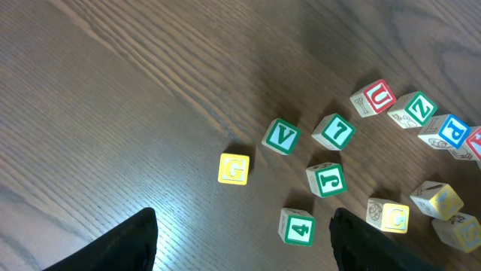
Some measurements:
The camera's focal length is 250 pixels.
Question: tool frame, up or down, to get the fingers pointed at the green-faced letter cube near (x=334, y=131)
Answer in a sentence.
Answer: In the tool frame, the vertical direction toward the green-faced letter cube near (x=334, y=131) is down.

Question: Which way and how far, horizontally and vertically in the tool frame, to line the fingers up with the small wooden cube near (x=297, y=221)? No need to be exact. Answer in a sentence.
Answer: The in-plane displacement from the gripper axis to the small wooden cube near (x=297, y=221) amounts to 6 cm to the right and 12 cm down.

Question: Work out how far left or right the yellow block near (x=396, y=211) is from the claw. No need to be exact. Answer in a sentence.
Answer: To be in line with the yellow block near (x=396, y=211), the fingertips should slide 17 cm to the right.

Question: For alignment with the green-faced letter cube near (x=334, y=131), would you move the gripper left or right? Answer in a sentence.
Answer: To reach the green-faced letter cube near (x=334, y=131), the hand has to go right.

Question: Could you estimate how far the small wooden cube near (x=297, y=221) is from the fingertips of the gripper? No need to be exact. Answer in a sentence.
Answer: The distance separating the small wooden cube near (x=297, y=221) from the fingertips is 18 cm.

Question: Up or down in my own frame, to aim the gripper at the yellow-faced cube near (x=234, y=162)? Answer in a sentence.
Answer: To aim directly at the yellow-faced cube near (x=234, y=162), the end effector must shift, in its own frame, down.

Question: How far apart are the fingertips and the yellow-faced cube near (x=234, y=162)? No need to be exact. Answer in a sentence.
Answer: The distance from the fingertips to the yellow-faced cube near (x=234, y=162) is 16 cm.

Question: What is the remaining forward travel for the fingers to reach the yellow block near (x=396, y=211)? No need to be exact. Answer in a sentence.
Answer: Ignoring sideways offset, the yellow block near (x=396, y=211) is ahead of the fingertips along the tool axis by 13 cm.

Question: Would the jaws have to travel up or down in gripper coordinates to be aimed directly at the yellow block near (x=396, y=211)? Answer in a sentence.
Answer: In the tool frame, pointing straight at the yellow block near (x=396, y=211) requires the gripper to move down.

